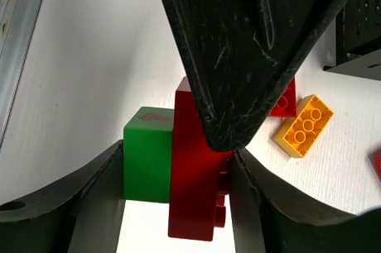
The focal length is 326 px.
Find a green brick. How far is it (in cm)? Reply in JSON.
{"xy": [148, 154], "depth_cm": 12.7}
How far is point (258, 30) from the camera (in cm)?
9.1
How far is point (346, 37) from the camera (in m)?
0.37
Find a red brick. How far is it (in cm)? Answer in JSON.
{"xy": [196, 182], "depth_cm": 12.9}
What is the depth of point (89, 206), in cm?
8.8
